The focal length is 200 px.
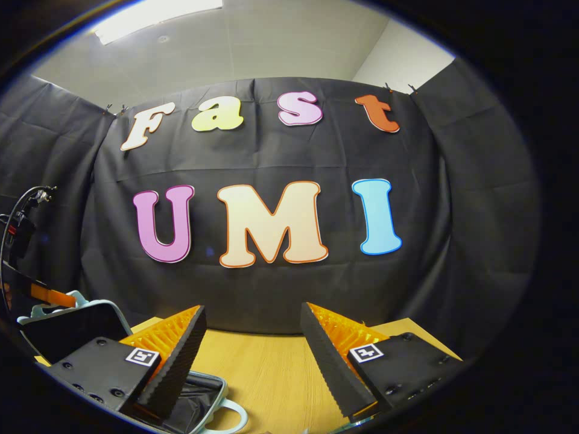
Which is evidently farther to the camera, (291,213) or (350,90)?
(350,90)

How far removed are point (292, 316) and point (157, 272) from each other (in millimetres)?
543

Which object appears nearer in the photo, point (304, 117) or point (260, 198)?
point (260, 198)

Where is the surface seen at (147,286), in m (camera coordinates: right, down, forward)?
(-0.555, 0.321, 0.572)

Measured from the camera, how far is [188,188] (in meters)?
0.614

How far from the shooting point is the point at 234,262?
608mm

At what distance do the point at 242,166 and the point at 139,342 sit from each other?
689 mm

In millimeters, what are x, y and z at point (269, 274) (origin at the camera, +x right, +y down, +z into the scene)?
(-63, 219, 621)

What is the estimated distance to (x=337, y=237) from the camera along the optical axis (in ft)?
2.167

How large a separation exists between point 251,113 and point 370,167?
1.862 feet

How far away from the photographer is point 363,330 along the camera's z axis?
99 mm

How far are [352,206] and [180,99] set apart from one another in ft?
3.408

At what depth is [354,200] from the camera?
693 mm

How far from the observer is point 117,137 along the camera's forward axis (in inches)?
25.84

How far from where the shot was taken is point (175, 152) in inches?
26.08

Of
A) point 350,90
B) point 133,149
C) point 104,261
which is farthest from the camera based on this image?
point 350,90

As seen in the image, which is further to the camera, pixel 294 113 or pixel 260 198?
pixel 294 113

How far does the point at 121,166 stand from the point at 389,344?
1.059 metres

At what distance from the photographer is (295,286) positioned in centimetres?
62.4

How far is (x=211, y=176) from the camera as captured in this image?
65.2cm

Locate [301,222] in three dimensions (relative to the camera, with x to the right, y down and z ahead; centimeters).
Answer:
(4.1, 2.2, 65.3)

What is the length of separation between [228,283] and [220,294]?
6.1 centimetres

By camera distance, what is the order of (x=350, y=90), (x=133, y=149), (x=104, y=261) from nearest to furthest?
(x=104, y=261), (x=133, y=149), (x=350, y=90)
